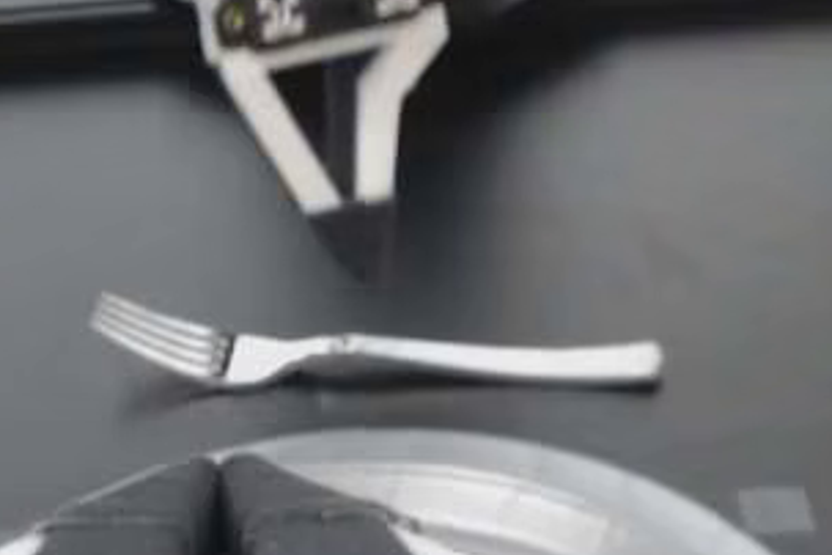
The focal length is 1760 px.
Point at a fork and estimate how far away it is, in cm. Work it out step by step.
Position in the image: (383, 350)
Opposite edges: (104, 336), (656, 384)
Size in the image = √((656 − 104)² + (384 − 336)²) = 554 px
True size ≈ 18.1 cm
Depth = focal length × true size / size in the image = 1760 × 18.1 / 554 = 57.5 cm
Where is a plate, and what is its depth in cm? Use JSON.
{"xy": [630, 545], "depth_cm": 46.7}
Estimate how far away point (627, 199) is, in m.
0.625
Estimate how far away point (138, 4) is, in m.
0.769
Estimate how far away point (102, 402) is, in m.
0.564
